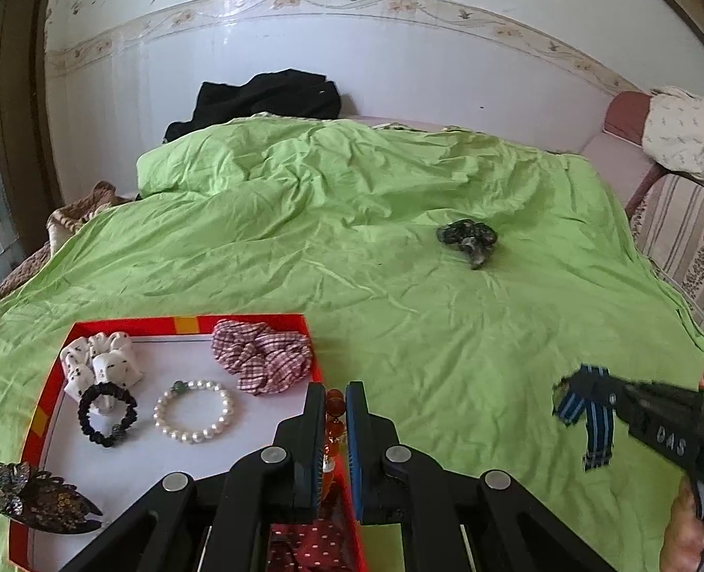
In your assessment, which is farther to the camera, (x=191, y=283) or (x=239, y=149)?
(x=239, y=149)

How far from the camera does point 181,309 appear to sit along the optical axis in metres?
0.337

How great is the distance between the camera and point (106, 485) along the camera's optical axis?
0.152m

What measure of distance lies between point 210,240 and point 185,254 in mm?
45

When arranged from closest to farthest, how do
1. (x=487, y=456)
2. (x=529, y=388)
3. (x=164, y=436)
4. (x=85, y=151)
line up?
(x=164, y=436), (x=487, y=456), (x=529, y=388), (x=85, y=151)

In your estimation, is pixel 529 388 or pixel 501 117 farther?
pixel 501 117

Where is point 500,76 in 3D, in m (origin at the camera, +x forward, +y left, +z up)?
(0.700, -0.427, 0.605)

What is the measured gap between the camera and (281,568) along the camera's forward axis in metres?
0.129

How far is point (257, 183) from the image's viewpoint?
525 millimetres

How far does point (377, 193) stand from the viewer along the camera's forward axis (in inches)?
21.71

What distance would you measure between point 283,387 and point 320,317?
0.119m

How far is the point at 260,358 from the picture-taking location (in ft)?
0.854

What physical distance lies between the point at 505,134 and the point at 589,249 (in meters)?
0.478

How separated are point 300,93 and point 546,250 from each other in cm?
62.9

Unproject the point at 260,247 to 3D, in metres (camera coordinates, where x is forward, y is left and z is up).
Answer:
(0.468, 0.138, 0.059)

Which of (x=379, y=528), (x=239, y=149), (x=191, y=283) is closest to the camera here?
(x=379, y=528)

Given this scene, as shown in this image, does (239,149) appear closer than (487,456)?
No

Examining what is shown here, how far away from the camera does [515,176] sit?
57.6cm

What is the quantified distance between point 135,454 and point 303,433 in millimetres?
202

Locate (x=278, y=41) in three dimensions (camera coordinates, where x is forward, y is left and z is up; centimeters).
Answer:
(64.5, 18.2, 65.1)

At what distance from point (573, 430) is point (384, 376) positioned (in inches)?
8.50

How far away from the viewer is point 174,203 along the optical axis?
0.502 m

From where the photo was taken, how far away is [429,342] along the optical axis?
34.2 cm
